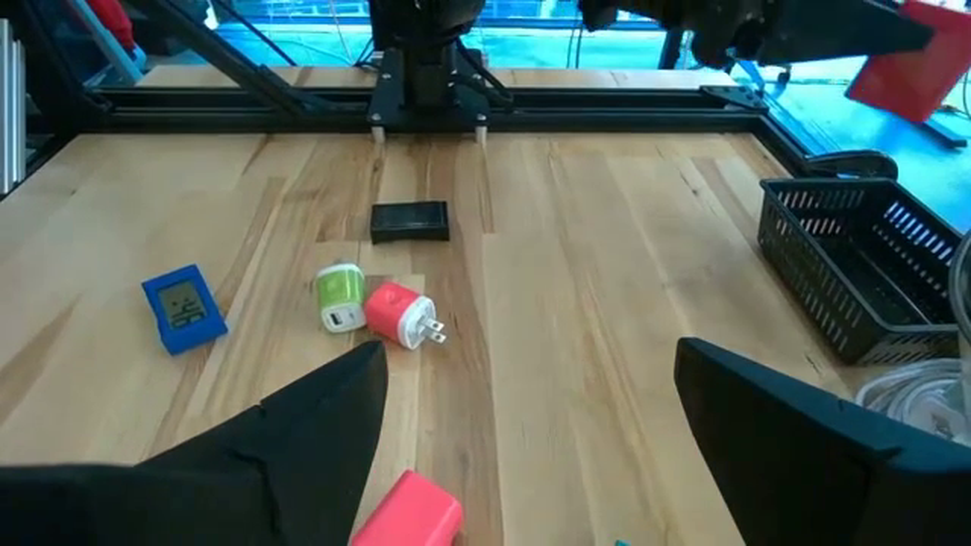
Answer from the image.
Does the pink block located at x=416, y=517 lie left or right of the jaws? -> That's left.
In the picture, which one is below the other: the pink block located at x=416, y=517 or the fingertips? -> The pink block located at x=416, y=517 appears below the fingertips in the picture.
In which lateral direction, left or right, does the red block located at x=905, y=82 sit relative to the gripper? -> Going by the photo, right.
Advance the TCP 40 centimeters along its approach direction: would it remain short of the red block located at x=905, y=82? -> No
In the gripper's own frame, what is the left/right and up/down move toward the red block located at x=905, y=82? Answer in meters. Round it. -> It's 0.22 meters right and 0.06 meters up in the gripper's frame.
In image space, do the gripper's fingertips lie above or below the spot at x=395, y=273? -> In the image, the gripper's fingertips are below the spot at x=395, y=273.
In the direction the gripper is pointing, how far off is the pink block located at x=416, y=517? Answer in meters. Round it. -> About 0.06 meters along the axis.
